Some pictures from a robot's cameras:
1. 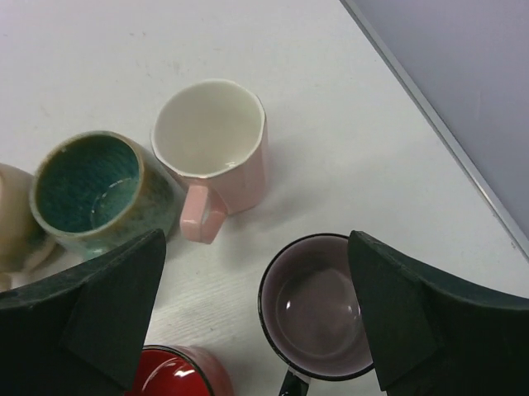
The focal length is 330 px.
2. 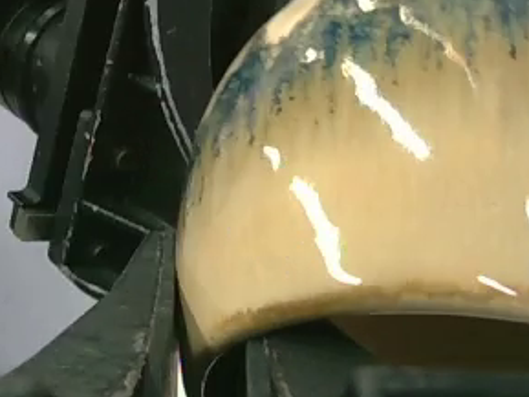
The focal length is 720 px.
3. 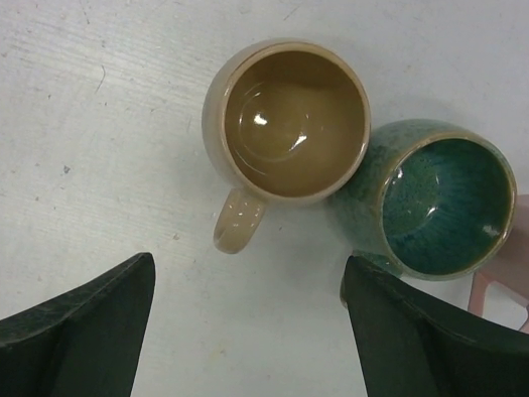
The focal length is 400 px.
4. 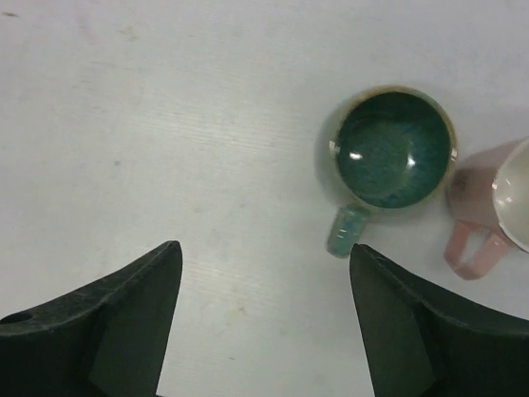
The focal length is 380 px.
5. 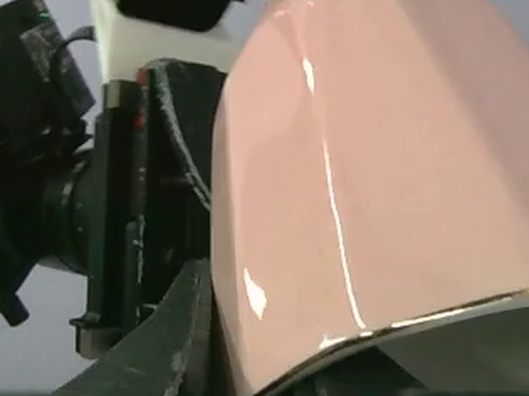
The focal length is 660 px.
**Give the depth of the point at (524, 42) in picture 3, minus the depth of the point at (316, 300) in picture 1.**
4.4 centimeters.

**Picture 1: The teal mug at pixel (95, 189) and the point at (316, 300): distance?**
22.7 centimeters.

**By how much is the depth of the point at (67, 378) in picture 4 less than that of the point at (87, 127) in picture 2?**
12.6 centimeters.

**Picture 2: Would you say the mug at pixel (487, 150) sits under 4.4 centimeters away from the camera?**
No.

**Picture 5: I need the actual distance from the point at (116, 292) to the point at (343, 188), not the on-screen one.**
12.6 centimeters.

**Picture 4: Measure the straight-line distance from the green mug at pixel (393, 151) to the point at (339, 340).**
18.4 centimeters.

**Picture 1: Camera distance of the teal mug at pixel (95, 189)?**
30.7 centimeters.

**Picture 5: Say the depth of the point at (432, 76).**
10.9 centimeters.

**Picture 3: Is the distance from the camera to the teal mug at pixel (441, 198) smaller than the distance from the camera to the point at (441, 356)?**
No.

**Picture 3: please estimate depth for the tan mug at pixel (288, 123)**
28.7 centimeters.

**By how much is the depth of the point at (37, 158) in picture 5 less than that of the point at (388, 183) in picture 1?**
5.3 centimeters.

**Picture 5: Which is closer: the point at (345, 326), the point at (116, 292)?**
The point at (345, 326).

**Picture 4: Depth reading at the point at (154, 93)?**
36.2 centimeters.

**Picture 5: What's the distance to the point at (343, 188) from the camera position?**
9.9 centimeters.

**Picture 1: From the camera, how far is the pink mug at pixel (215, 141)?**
26.7 centimeters.

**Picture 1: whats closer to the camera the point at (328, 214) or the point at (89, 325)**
The point at (89, 325).

